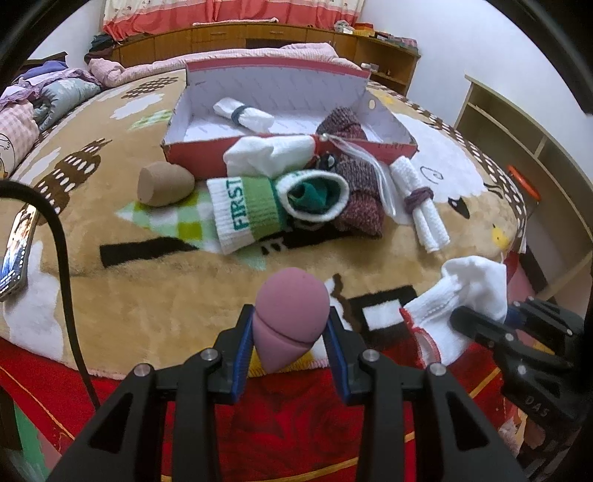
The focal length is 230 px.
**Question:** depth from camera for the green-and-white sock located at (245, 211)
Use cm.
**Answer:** It's about 15.9cm away.

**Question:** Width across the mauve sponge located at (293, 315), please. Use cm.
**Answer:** My estimate is 3.5cm.

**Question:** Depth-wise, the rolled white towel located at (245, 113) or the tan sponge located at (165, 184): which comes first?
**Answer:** The tan sponge sits closer.

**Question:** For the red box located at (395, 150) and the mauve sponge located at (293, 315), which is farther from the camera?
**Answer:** I think the red box.

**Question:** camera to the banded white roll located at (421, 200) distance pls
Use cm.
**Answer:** About 19.3cm.

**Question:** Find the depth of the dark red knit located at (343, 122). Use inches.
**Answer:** The depth is 8.5in.

